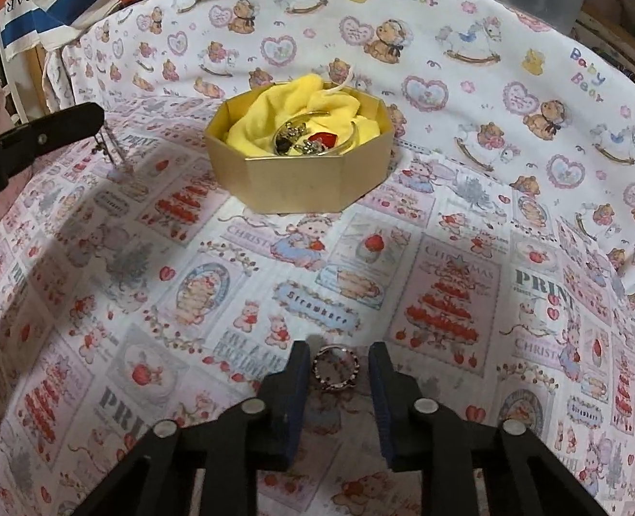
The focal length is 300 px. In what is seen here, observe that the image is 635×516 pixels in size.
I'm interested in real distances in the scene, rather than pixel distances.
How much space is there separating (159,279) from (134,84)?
0.348 metres

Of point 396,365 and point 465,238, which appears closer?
point 396,365

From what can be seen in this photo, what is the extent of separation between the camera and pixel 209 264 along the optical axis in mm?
155

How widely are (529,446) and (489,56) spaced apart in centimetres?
22.1

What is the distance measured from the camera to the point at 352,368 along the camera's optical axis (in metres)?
0.122

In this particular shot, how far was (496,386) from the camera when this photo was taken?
113 millimetres

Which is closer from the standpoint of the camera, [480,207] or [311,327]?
[311,327]

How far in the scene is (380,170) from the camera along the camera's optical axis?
182 mm

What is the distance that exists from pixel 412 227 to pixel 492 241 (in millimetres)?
57

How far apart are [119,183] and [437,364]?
254 millimetres

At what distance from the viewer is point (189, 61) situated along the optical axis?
0.819ft

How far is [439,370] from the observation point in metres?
0.120

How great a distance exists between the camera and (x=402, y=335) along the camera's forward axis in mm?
131

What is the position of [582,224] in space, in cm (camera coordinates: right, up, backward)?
(23.9, 3.6, -18.7)

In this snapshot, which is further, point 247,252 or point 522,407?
point 247,252

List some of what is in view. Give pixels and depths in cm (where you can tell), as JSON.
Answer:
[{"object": "beaded ring", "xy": [336, 366]}, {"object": "patterned cloth", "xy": [485, 286], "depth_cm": 14.6}]

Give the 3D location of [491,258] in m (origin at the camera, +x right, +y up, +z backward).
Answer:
(0.106, 0.001, -0.159)

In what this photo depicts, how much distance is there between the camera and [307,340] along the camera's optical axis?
0.424ft
